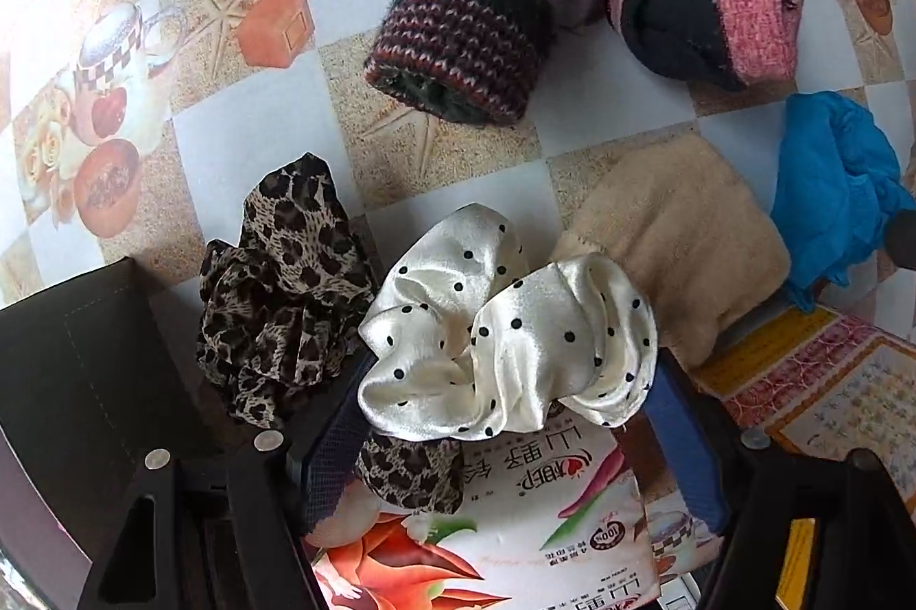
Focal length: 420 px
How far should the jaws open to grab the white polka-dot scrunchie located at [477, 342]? 73mm
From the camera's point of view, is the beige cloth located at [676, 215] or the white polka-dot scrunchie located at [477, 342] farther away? the beige cloth
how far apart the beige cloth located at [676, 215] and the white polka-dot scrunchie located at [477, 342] 80mm
